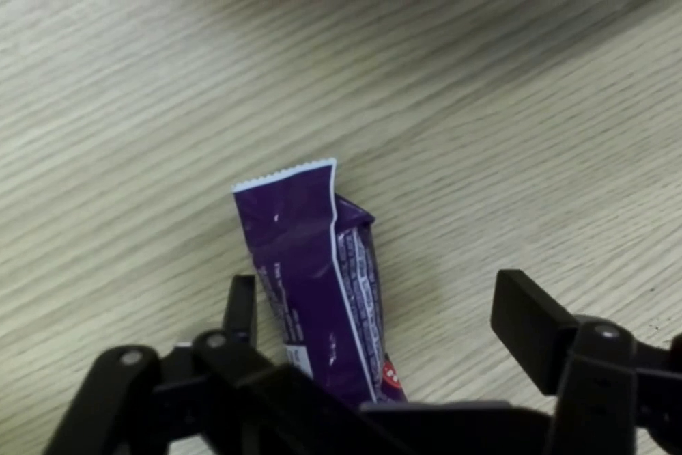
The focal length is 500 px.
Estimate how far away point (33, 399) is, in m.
0.18
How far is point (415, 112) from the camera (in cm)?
18.4
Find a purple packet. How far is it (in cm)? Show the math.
Position in the image: (304, 224)
Edges: (271, 304), (377, 276)
Size in pixels = √((377 - 271)² + (304 - 276)²) = 110 px
True size ≈ 3.6 cm
Distance from the camera = focal length · true size / size in pixels = 500 · 3.6 / 110 = 16.4 cm
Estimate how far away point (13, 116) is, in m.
0.17
